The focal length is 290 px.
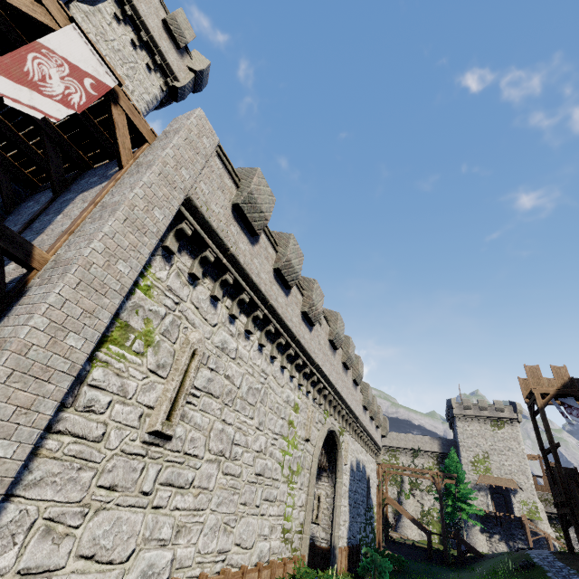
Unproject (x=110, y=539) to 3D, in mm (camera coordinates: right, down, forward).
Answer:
(-3211, 4496, 5203)

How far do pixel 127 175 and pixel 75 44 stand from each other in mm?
2470

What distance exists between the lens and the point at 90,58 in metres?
6.00

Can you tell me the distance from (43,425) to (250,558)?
8273 mm

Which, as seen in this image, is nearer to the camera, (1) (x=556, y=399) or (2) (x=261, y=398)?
(2) (x=261, y=398)

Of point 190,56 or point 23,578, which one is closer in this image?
point 23,578

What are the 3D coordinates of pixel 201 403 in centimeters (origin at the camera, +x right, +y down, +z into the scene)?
(-230, 299, 755)

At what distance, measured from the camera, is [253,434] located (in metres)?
9.64

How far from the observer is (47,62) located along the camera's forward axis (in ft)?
17.2

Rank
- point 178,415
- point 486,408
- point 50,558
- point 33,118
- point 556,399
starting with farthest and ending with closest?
point 486,408 → point 556,399 → point 33,118 → point 178,415 → point 50,558

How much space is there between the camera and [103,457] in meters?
5.21

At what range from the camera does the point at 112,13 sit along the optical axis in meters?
13.1

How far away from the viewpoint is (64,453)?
4668mm

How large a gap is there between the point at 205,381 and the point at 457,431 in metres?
61.3

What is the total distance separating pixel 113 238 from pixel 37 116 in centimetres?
241

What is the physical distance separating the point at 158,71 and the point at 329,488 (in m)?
25.3

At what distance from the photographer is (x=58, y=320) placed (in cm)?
432

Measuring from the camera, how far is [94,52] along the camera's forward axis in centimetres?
609

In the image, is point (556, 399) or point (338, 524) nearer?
point (338, 524)

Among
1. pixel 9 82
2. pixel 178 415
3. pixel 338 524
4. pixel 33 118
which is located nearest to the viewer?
pixel 9 82

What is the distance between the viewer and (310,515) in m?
12.7

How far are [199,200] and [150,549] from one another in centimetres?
776

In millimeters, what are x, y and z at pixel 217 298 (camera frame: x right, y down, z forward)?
(-2057, 272, 8281)
